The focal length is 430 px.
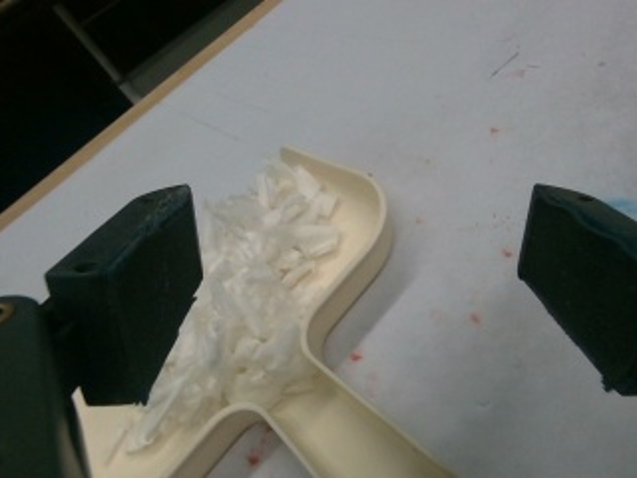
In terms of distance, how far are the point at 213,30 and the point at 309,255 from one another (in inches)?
66.23

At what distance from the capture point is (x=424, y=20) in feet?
0.964

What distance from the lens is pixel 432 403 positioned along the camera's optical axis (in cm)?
13.9

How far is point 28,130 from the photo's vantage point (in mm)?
1530

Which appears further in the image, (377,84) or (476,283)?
(377,84)

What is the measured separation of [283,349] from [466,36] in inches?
8.77

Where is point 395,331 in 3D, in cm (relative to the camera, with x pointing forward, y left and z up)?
(16.0, -2.9, -3.5)

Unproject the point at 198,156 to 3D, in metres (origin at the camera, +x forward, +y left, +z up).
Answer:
(0.310, 0.085, 0.059)

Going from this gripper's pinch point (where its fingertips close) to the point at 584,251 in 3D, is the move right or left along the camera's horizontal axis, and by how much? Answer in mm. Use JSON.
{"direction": "right", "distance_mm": 43}

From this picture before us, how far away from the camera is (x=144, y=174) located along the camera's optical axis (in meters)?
0.329

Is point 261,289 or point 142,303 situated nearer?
point 142,303

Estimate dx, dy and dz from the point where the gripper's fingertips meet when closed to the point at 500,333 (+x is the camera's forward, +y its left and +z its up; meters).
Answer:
(0.035, -0.052, -0.036)

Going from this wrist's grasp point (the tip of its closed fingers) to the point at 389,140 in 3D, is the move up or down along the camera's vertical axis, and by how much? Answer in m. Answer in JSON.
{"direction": "up", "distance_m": 0.048}

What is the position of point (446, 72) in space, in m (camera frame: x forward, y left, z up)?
(0.247, -0.075, 0.096)

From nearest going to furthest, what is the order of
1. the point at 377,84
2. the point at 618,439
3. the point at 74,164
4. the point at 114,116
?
the point at 618,439 → the point at 377,84 → the point at 74,164 → the point at 114,116

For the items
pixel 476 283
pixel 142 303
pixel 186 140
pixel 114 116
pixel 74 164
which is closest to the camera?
pixel 142 303

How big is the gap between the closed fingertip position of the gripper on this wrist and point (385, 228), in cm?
6.9

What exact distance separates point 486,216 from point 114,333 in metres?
0.147

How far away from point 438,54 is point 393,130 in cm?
6.9

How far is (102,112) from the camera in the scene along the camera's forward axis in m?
1.584

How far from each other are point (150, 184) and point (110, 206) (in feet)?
0.114

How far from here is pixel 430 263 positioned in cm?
17.2

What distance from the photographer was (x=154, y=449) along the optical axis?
0.173 metres

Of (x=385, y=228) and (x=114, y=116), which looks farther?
(x=114, y=116)

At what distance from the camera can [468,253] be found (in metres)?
0.167

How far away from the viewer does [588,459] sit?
4.42 inches

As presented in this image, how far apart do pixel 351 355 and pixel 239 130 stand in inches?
7.95
